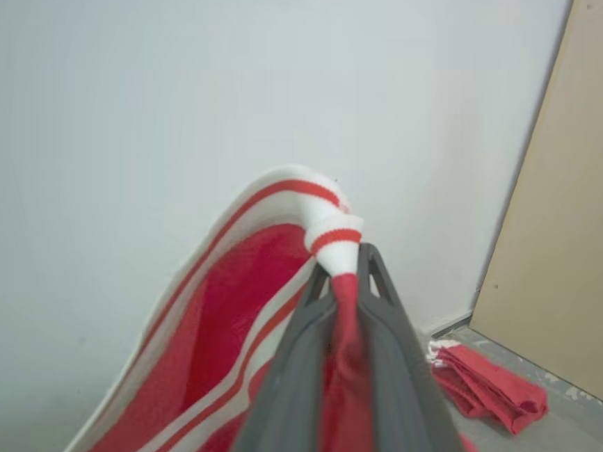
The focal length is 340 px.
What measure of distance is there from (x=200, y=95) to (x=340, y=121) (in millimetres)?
247

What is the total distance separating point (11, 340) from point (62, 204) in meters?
0.181

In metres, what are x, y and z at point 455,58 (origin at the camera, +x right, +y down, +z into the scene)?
(0.331, -0.363, 0.698)

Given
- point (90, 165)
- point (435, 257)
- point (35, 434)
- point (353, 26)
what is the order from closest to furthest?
point (35, 434)
point (90, 165)
point (353, 26)
point (435, 257)

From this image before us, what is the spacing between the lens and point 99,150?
1.456ft

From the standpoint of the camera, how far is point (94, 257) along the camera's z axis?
0.469 meters

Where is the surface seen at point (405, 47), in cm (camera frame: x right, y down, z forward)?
(20.9, -35.7, 66.3)

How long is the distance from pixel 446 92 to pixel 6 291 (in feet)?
2.653

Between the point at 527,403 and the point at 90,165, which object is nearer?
the point at 527,403

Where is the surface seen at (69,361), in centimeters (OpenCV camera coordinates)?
(-31.9, 18.7, 47.9)

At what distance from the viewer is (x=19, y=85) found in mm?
387

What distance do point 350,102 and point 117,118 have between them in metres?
0.375

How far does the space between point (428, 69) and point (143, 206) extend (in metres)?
0.607

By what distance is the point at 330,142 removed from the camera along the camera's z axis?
0.632 m

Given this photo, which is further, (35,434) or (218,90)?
(218,90)

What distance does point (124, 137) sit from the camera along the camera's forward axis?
456mm

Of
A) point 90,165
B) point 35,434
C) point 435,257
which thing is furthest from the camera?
point 435,257

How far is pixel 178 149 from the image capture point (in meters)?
0.497

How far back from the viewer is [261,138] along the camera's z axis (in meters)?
0.563

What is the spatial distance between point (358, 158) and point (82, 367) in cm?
57.6

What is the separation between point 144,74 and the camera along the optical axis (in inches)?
17.68

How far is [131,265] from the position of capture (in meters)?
0.498

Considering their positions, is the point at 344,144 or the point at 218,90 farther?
the point at 344,144
